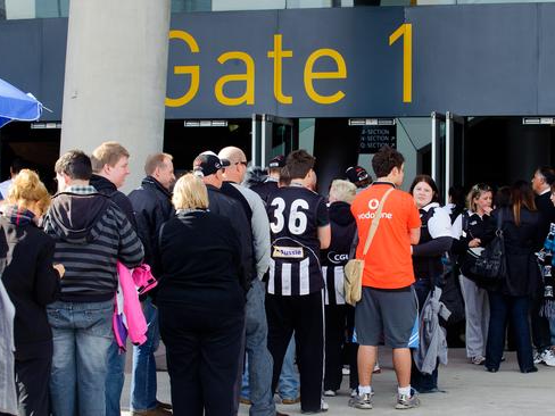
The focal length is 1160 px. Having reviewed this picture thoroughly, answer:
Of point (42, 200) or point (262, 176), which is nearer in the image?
point (42, 200)

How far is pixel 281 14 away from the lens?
13.4 meters

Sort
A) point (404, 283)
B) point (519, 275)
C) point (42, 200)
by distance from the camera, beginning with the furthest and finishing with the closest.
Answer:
point (519, 275)
point (404, 283)
point (42, 200)

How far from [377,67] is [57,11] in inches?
160

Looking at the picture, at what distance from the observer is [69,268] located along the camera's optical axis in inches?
251

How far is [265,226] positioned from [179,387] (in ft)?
4.38

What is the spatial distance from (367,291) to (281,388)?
3.45 feet

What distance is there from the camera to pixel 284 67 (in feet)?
43.9

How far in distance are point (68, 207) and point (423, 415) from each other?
10.8ft

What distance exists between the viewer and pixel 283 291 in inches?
317

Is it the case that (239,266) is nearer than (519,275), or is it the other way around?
(239,266)

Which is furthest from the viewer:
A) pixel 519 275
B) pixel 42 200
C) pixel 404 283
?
pixel 519 275

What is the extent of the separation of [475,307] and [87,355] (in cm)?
555

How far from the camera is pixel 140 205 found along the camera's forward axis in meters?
7.74

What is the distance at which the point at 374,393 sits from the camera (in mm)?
9288

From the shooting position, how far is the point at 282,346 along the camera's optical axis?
26.9 ft

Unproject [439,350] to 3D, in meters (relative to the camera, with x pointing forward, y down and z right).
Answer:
(9.06, 1.12, 1.27)

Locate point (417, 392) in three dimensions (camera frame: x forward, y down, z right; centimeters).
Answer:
(927, 149, 113)

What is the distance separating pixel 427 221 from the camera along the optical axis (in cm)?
904

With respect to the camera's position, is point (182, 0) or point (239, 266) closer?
point (239, 266)

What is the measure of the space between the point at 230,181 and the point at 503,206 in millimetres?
3365

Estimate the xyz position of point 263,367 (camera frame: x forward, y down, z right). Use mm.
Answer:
(7626, 1053, -94)

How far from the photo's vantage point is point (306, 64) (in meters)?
13.3
